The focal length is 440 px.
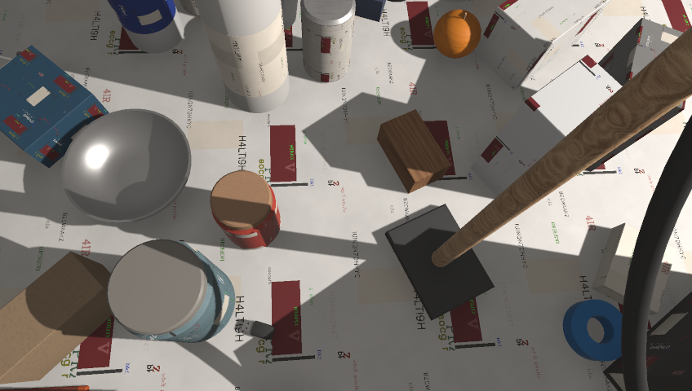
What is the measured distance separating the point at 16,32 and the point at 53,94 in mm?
176

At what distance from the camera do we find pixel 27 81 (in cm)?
53.9

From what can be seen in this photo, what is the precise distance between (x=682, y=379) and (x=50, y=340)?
59.9cm

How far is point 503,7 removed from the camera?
568mm

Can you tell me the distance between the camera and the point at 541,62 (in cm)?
60.8

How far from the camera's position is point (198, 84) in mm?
611

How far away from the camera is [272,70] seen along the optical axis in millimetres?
528

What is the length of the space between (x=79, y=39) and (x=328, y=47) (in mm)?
367

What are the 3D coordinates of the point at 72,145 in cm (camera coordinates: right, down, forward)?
(-32.5, -6.0, 52.0)

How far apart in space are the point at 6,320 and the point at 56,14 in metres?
0.448

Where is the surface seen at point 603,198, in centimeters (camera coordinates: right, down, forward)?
(34.5, 0.4, 58.8)

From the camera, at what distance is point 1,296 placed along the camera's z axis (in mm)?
501

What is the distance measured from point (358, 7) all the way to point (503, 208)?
444 millimetres

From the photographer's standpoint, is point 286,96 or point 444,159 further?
point 286,96

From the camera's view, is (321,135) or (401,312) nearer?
(401,312)

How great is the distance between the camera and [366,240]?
0.549 m

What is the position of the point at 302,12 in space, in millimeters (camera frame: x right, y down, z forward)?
(-52, -217, 520)

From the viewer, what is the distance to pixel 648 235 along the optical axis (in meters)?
0.220

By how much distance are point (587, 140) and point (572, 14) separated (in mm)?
438

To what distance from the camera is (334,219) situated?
55.5 cm
